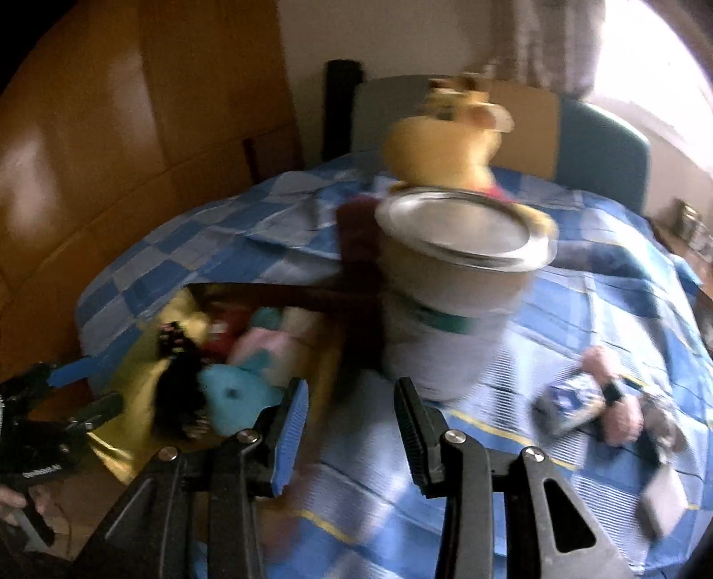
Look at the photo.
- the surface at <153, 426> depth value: 246 mm
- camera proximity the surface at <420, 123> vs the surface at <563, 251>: The surface at <420, 123>
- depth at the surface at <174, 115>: 689 mm
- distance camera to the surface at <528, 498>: 48 mm
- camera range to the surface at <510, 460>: 67 mm
